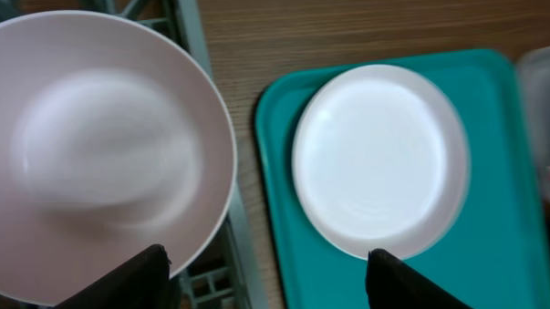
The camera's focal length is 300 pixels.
sensor-to-pixel x=204, y=62 distance - 0.171 m
pixel x=464, y=253 z distance from camera - 0.335 m
pixel x=158, y=227 distance to camera - 0.227 m
pixel x=406, y=270 to pixel x=204, y=62 straight line - 0.146 m
pixel x=455, y=301 distance to camera - 0.063 m
distance from camera to pixel x=305, y=136 - 0.282 m
